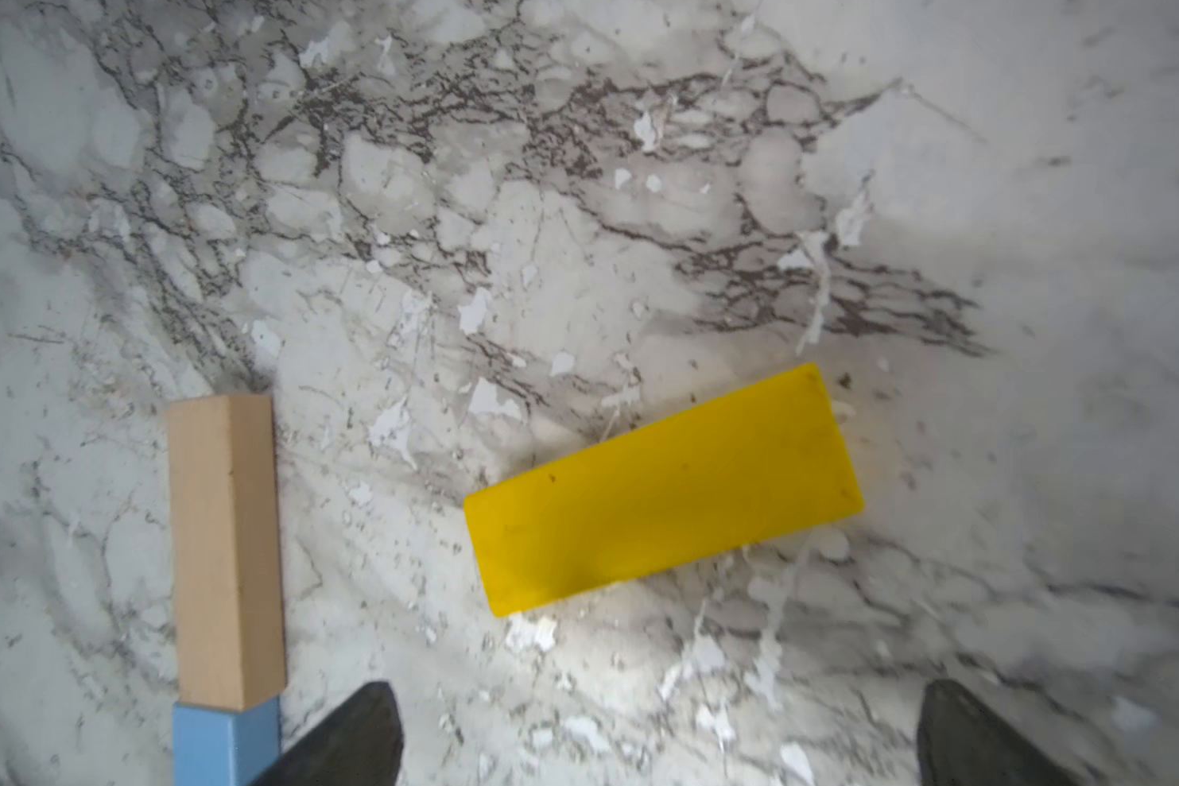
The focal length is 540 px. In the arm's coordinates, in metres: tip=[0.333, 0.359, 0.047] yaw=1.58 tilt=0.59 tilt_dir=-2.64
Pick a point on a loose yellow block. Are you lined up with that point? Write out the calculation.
Loose yellow block: at (661, 490)
Going straight down, the gripper lands at: (694, 642)
Gap right in the image ~ -0.004 m
Gap up in the image ~ 0.036 m
Image right, in the arm's axes = (cos(yaw), sin(yaw)) = (cos(1.58), sin(1.58)) = (-0.009, 1.000)
Image up, in the arm's axes = (-sin(yaw), cos(yaw)) = (-1.000, -0.009)
Move = gap right * image right + gap up * image up = -0.004 * (-0.009, 1.000) + 0.036 * (-1.000, -0.009) = (-0.036, -0.004) m
New position = tip + move = (0.333, 0.359) + (-0.036, -0.004) = (0.297, 0.355) m
Distance to move = sqrt((-0.036)**2 + (-0.004)**2) = 0.036 m
Lined up (within 0.02 m)? 0.036 >= 0.02, so no
